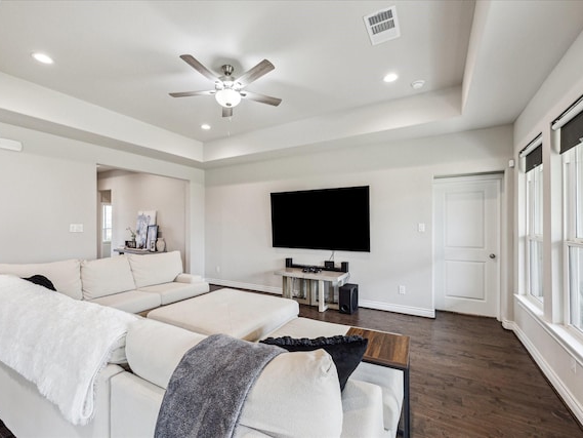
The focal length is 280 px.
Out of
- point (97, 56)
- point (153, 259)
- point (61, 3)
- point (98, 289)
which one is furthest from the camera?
point (153, 259)

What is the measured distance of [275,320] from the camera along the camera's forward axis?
2422 millimetres

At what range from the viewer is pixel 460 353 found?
2863 millimetres

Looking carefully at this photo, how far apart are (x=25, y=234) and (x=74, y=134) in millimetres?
1400

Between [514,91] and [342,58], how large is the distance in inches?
62.2

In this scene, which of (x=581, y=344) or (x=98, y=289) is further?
(x=98, y=289)

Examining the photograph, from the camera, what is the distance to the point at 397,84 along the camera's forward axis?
322 centimetres

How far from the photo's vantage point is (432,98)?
11.1 ft

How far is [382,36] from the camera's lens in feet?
7.80

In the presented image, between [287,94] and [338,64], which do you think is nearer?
[338,64]

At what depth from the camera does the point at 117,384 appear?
1026 mm

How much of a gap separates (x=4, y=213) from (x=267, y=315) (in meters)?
3.44

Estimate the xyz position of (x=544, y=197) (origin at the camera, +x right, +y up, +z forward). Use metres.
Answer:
(2.16, 0.18, 2.51)

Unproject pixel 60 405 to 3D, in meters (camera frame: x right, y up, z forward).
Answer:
(-0.92, -0.75, 1.10)

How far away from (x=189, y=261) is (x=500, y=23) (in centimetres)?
555

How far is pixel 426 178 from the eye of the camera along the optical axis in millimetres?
3954

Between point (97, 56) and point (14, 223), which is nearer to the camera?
point (97, 56)

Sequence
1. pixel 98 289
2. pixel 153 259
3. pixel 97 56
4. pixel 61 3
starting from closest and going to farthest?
1. pixel 61 3
2. pixel 97 56
3. pixel 98 289
4. pixel 153 259

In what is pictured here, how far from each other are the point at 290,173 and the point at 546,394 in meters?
3.96

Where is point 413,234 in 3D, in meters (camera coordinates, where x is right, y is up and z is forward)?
(1.70, -0.22, 4.04)

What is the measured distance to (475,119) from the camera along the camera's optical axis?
3337mm

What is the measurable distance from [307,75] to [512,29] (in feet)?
5.65

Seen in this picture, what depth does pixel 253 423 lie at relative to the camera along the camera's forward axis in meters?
0.79
